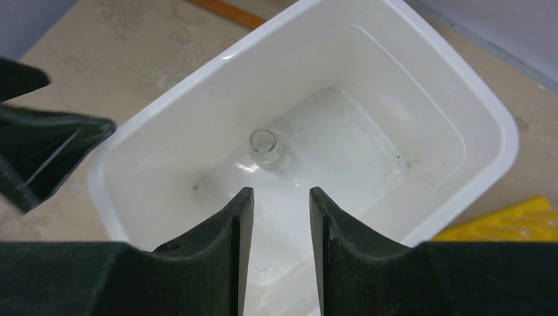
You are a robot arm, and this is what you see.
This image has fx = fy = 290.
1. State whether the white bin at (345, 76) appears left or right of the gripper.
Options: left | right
right
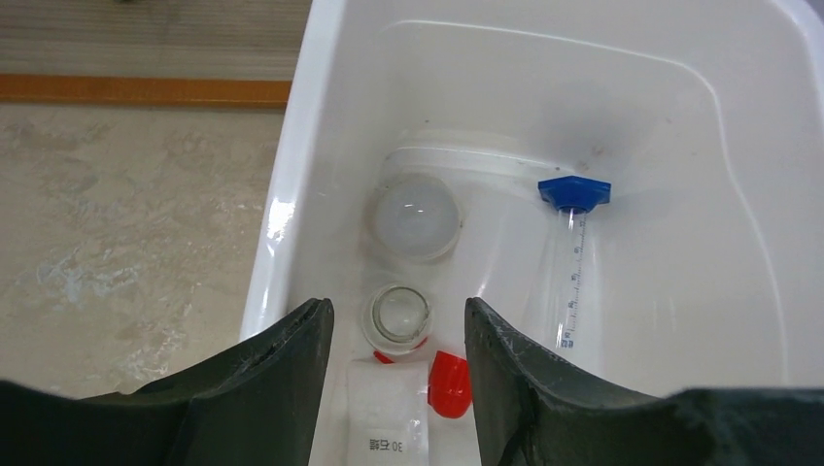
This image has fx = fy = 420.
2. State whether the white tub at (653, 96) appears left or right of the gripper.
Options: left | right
right
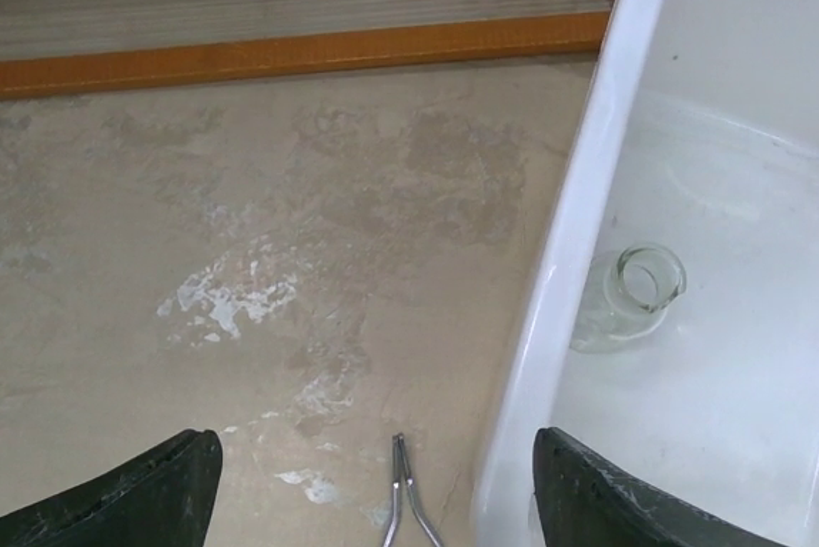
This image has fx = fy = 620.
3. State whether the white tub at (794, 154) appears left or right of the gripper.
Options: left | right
right
